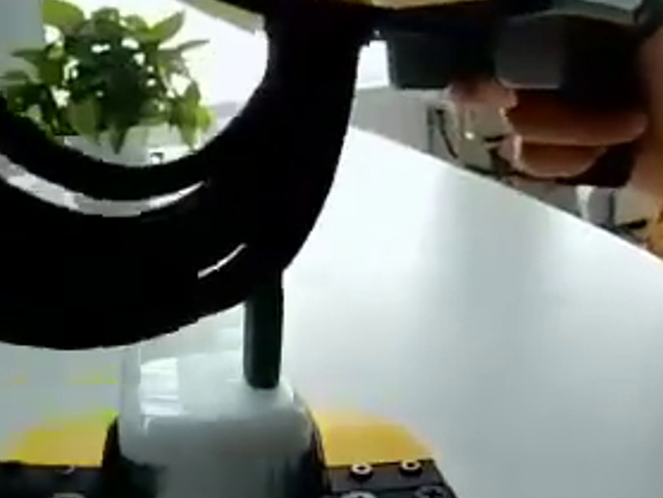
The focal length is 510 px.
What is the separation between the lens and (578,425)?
21.6cm

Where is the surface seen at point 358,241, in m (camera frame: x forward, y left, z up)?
(0.516, -0.028, 0.007)

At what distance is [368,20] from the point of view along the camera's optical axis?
7.6 centimetres

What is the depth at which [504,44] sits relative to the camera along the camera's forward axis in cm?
9.8

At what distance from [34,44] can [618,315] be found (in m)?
2.297

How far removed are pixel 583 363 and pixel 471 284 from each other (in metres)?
0.136

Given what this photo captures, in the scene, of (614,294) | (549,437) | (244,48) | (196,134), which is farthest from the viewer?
(244,48)

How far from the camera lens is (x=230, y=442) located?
8.4 cm

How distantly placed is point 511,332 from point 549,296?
0.062m

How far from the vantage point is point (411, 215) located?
58.9 centimetres

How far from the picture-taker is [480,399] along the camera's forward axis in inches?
9.82

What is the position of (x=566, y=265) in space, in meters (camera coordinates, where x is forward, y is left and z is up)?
(0.400, -0.203, -0.019)

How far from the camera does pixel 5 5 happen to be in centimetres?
170.8

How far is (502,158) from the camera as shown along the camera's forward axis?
2.117 m

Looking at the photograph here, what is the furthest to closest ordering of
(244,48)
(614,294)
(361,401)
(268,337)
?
(244,48)
(614,294)
(361,401)
(268,337)

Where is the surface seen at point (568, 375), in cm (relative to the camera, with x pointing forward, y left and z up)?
(25.6, -13.6, -7.2)

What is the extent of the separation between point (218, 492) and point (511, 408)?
19.3cm

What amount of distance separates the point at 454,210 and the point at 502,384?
35.5 centimetres

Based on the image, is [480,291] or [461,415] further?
[480,291]

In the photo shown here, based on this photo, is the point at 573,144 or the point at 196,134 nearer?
the point at 573,144

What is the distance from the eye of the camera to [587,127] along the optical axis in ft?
0.452

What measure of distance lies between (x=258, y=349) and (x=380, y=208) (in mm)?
552

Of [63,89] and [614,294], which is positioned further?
[63,89]
